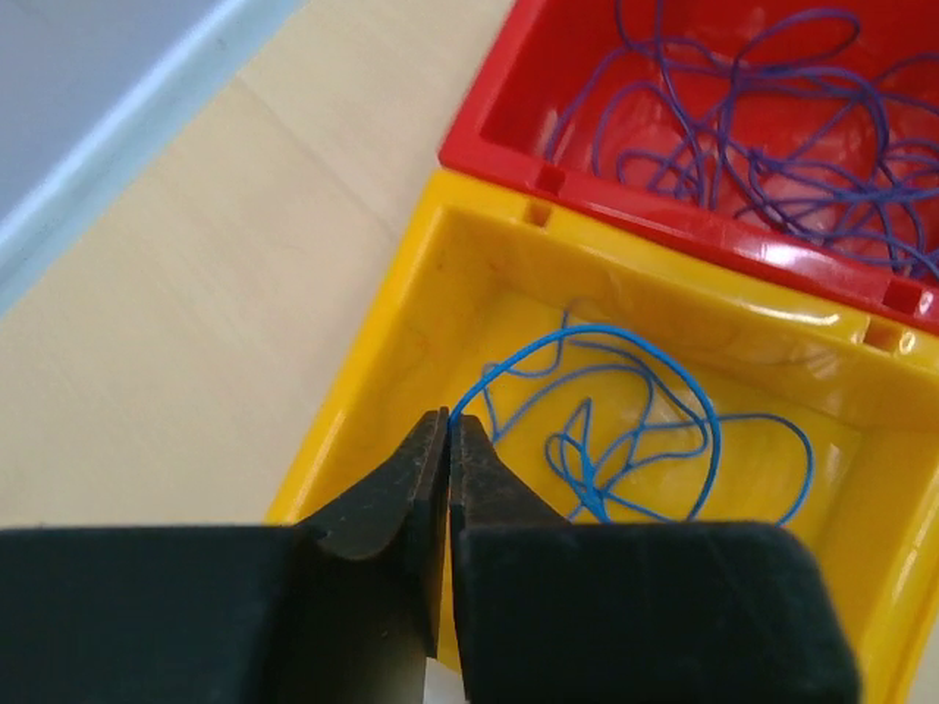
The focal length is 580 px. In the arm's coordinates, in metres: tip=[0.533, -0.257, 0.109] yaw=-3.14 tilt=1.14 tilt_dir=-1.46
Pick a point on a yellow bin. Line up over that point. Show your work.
Yellow bin: pixel (493, 260)
Spot straight below the gripper: (501, 446)
Error right in the picture ≈ 0.007 m
Error up in the picture ≈ 0.056 m
Picture right, in the arm's axes = (cos(yaw), sin(yaw)) = (cos(-3.14), sin(-3.14)) = (-1.000, -0.002)
Picture up, in the arm's axes = (-sin(yaw), cos(yaw)) = (0.002, -1.000)
Move = error right · picture right + error up · picture up = 0.007 · (-1.000, -0.002) + 0.056 · (0.002, -1.000) = (-0.007, -0.056) m
New position = tip + move = (0.533, -0.257) + (-0.007, -0.056) = (0.526, -0.313) m
Length of the move = √((-0.007)² + (-0.056)²) = 0.056 m
Lined up before moving (within 0.02 m)? 0.056 ≥ 0.02, so no
